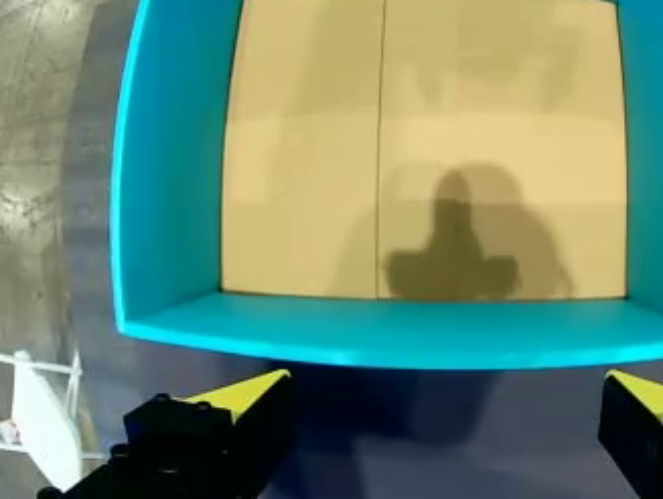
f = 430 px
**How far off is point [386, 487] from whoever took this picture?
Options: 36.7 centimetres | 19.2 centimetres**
36.7 centimetres

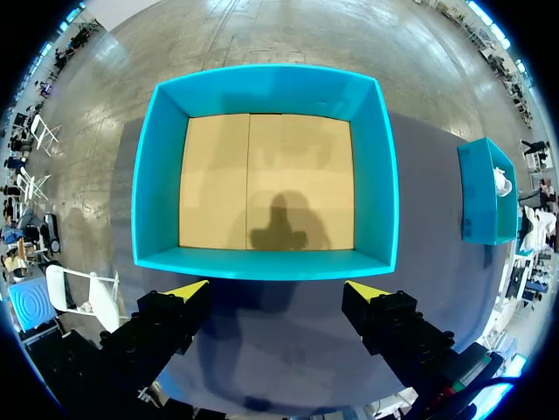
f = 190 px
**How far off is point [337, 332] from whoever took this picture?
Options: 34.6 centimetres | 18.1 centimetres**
34.6 centimetres

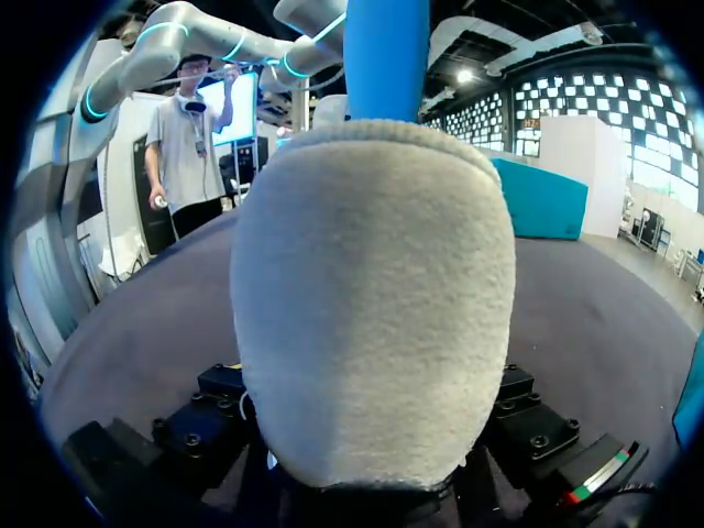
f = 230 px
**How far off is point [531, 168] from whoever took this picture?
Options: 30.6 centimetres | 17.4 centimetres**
30.6 centimetres

